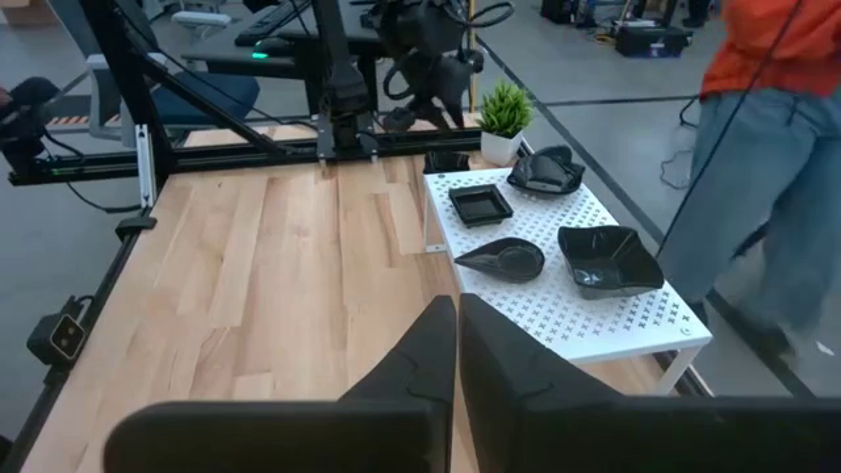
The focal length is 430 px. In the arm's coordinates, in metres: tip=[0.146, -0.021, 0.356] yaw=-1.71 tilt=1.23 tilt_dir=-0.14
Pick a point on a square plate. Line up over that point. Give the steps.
Square plate: pixel (478, 204)
Going straight down, the gripper lands: below the image
Error right in the image ≈ 0.066 m
Error up in the image ≈ 0.367 m
Image right, in the arm's axes = (cos(yaw), sin(yaw)) = (cos(-1.71), sin(-1.71)) = (-0.139, -0.990)
Image up, in the arm's axes = (-sin(yaw), cos(yaw)) = (0.990, -0.139)
Move = error right · image right + error up · image up = 0.066 · (-0.139, -0.990) + 0.367 · (0.990, -0.139) = (0.354, -0.116) m
Target = tip + move = (0.146, -0.021) + (0.354, -0.116) = (0.500, -0.137) m
Length of the move = √(0.354² + (-0.116)²) = 0.373 m
Already lined up (within 0.02 m)? 0.373 ≥ 0.02, so no
